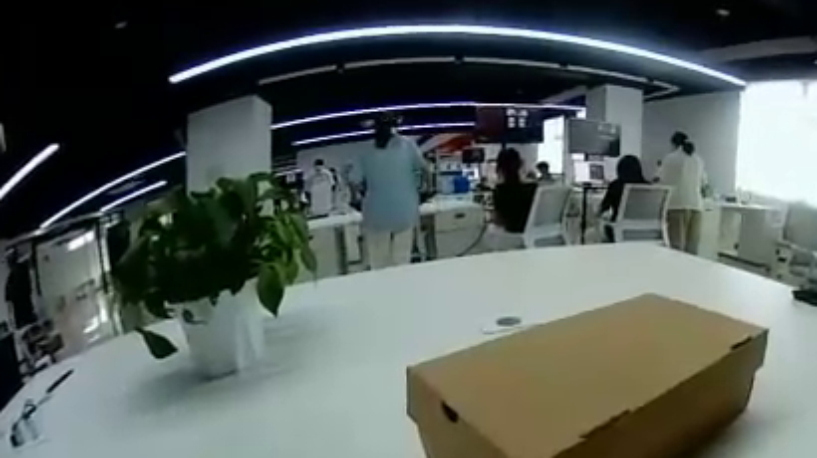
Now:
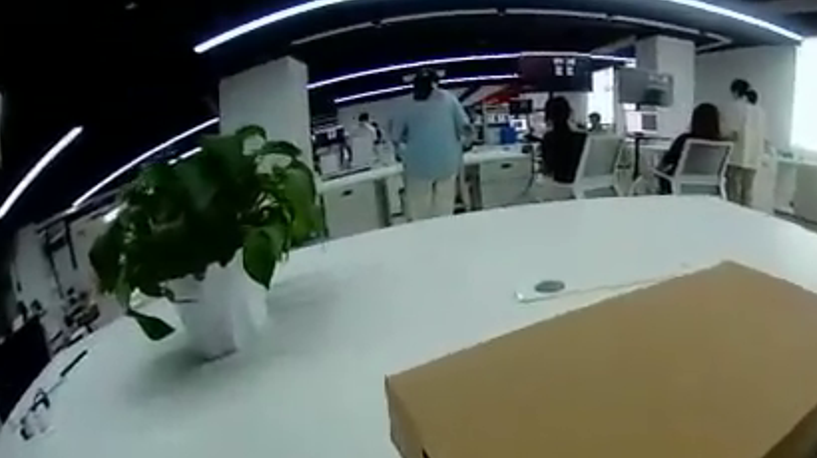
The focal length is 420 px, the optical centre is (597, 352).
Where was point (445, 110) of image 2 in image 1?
[404, 156]
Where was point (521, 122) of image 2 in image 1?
[473, 171]
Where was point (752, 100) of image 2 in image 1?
[688, 151]
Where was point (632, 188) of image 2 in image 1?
[580, 237]
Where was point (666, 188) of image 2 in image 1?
[610, 235]
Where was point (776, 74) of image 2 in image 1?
[720, 120]
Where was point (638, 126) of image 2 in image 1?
[586, 176]
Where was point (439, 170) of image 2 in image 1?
[397, 218]
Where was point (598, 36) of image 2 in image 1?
[550, 86]
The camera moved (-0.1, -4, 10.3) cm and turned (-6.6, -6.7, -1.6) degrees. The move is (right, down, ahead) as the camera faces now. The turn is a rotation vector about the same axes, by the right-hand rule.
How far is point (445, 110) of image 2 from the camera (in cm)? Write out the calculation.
Same point in image 1: (404, 156)
Lens distortion: too large to triangulate
Estimated depth ~ 221.7 cm
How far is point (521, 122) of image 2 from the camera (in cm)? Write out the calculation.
Same point in image 1: (473, 171)
Lens distortion: too large to triangulate
Estimated depth ~ 503.8 cm
